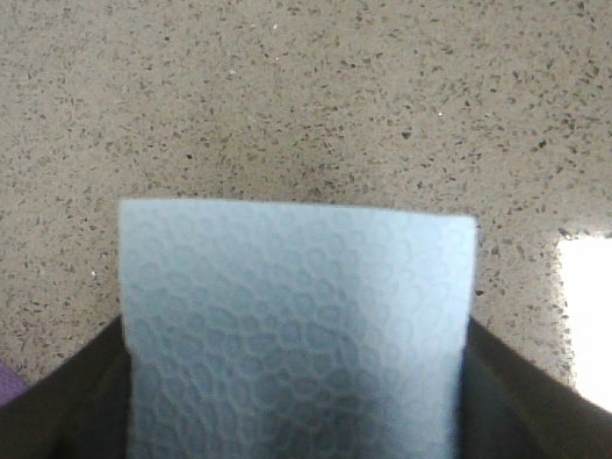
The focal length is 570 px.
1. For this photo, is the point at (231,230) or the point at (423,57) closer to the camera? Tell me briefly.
Looks like the point at (231,230).
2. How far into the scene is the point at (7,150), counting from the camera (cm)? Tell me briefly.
26.7 cm or so.
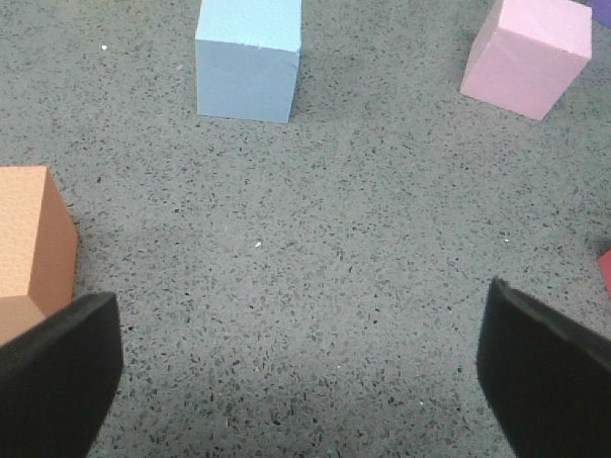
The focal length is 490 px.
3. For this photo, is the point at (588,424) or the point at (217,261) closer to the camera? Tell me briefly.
Looks like the point at (588,424).
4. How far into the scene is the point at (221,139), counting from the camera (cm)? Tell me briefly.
31.2 cm or so.
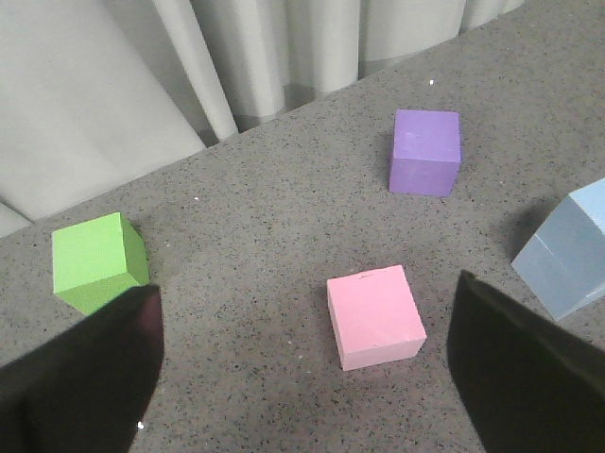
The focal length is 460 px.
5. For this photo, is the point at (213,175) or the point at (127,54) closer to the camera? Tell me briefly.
Looks like the point at (127,54).
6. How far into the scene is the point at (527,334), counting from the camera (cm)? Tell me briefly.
7.9 cm or so.
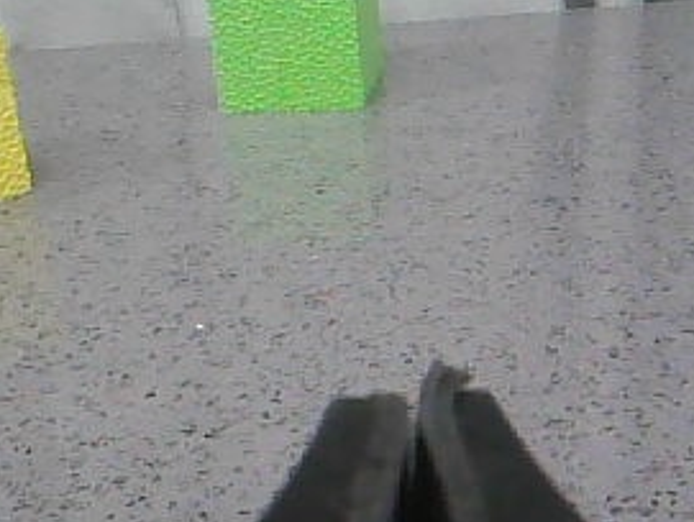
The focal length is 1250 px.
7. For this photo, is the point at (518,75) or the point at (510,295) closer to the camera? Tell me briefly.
Looks like the point at (510,295).
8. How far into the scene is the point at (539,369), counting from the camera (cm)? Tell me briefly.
30.9 cm or so.
